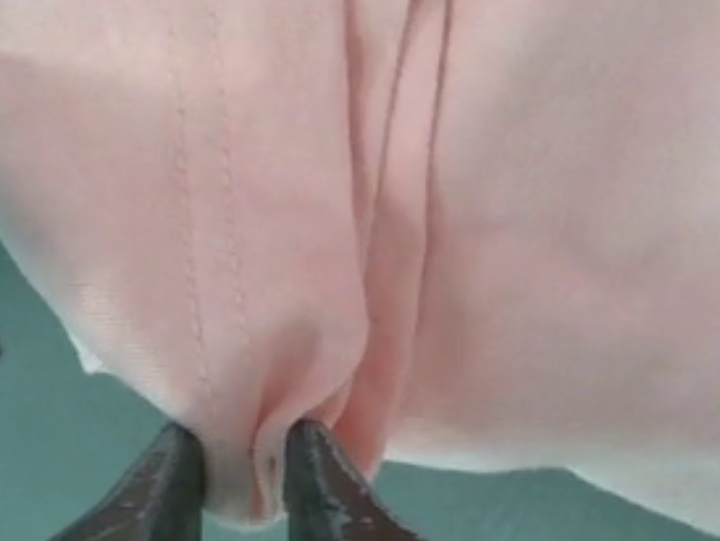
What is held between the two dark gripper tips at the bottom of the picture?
A bunched-up edge of pink fabric is between the gripper tips.
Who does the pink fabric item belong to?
I can't tell who owns it from this photo.
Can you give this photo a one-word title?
Pinch
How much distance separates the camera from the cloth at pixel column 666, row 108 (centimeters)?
14 cm
